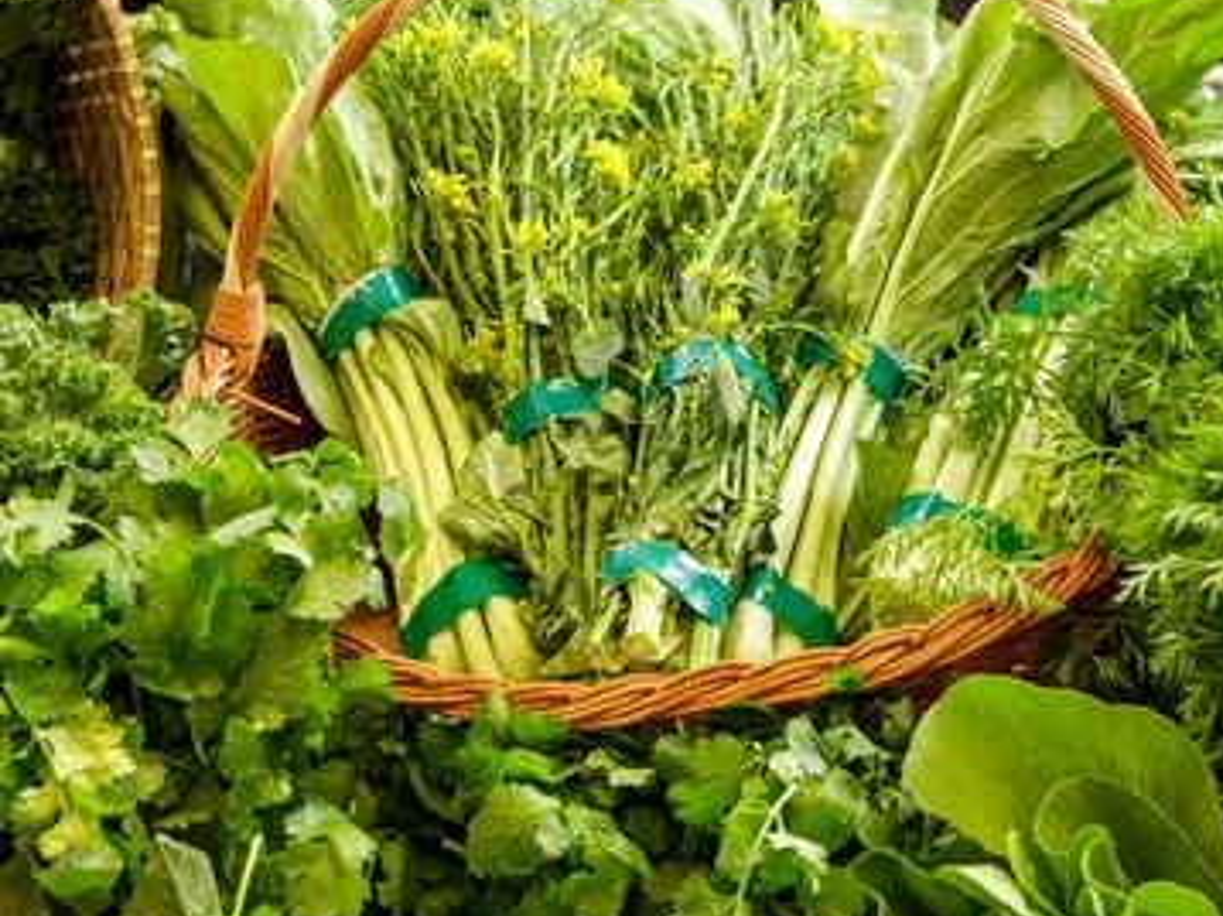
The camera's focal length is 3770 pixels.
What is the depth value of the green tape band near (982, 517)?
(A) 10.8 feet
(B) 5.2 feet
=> (B)
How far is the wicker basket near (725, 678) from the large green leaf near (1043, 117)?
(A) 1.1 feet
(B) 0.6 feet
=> (A)
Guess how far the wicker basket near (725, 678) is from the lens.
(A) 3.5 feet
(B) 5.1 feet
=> (B)
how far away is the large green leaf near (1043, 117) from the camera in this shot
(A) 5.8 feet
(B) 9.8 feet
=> (A)
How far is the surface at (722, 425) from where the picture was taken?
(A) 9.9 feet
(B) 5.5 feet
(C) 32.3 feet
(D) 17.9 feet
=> (B)
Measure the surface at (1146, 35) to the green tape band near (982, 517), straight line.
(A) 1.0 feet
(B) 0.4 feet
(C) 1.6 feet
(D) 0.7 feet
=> (A)
